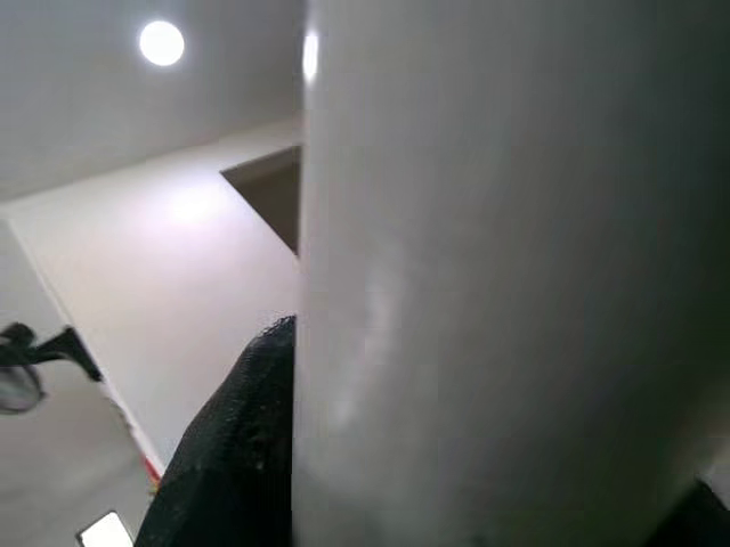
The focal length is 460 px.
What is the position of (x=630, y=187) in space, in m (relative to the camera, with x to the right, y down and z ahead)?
(0.029, -0.010, 0.051)

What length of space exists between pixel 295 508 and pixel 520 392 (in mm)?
34

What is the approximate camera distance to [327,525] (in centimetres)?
6.0

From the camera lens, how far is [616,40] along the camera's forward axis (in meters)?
0.050

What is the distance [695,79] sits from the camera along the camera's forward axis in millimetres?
50

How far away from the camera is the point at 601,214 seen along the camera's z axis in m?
0.052

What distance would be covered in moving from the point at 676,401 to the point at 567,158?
1.30 inches

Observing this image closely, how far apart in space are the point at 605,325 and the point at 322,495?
1.60 inches

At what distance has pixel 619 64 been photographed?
50mm

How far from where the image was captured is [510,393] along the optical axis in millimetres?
57

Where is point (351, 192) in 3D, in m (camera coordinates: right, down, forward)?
(-0.002, -0.010, 0.059)

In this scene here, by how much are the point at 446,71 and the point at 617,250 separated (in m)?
0.028

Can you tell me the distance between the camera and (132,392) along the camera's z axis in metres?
0.827

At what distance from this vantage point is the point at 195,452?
61 millimetres

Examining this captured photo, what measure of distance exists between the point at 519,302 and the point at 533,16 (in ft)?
0.102

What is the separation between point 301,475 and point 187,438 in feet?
0.059

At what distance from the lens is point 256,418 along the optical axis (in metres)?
0.064

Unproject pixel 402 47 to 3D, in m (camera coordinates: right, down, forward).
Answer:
(0.004, -0.026, 0.052)
